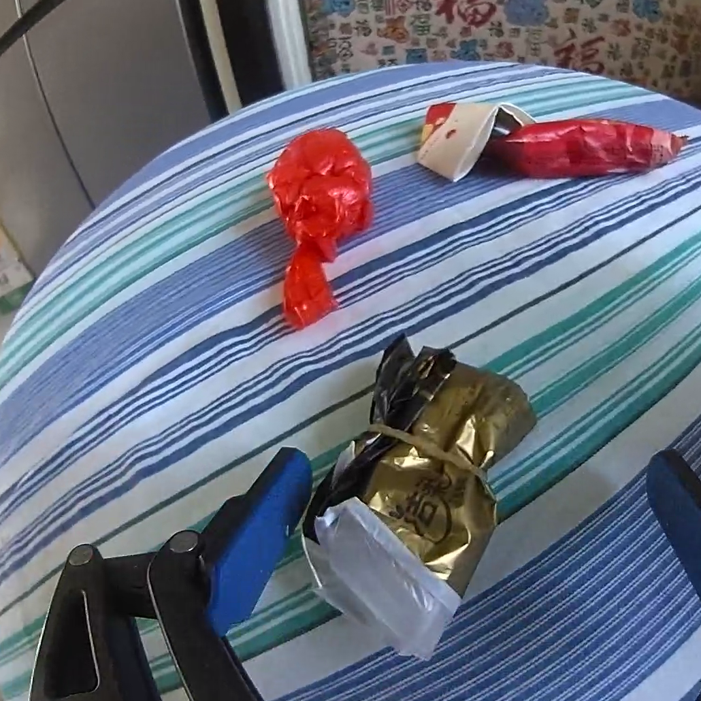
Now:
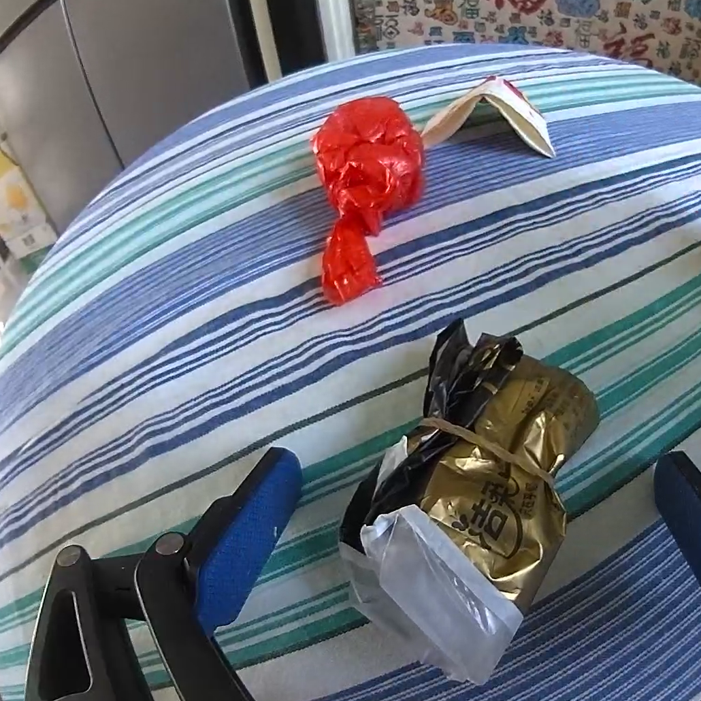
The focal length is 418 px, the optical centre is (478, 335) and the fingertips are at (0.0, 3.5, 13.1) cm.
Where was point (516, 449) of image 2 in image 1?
[449, 448]
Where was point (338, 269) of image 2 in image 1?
[298, 296]
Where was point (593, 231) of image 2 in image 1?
[533, 241]
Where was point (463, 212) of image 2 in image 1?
[412, 233]
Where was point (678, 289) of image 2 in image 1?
[617, 288]
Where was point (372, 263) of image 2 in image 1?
[328, 287]
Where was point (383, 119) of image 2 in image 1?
[332, 151]
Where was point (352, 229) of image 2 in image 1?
[309, 257]
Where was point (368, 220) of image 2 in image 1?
[323, 248]
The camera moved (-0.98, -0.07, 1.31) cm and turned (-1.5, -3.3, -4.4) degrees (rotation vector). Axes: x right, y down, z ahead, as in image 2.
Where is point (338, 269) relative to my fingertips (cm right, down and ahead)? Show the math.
Match in image 1: (298, 296)
Lens distortion: small
With the camera's turn undone = (298, 296) rotated by (1.5, 3.3, 4.4) degrees = (329, 273)
Parallax in x = 329 - 338 = -9 px, too small to triangulate
Estimated depth ~ 14.4 cm
Right of the camera ~ -5.1 cm
Down from the camera ~ -2.4 cm
From the fingertips = (right, down, depth) - fingertips = (-5.1, -2.4, 14.4) - (0.0, 3.5, 13.1) = (-5.1, -5.9, 1.3) cm
If I closed now, would that point be between the fingertips? no
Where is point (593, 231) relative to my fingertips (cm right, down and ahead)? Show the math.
Match in image 1: (533, 241)
Lens distortion: too large to triangulate
Estimated depth ~ 17.3 cm
Right of the camera ~ 5.0 cm
Down from the camera ~ -4.5 cm
From the fingertips = (right, down, depth) - fingertips = (5.0, -4.5, 17.3) - (0.0, 3.5, 13.1) = (5.0, -8.0, 4.2) cm
If I closed now, would that point be between the fingertips? no
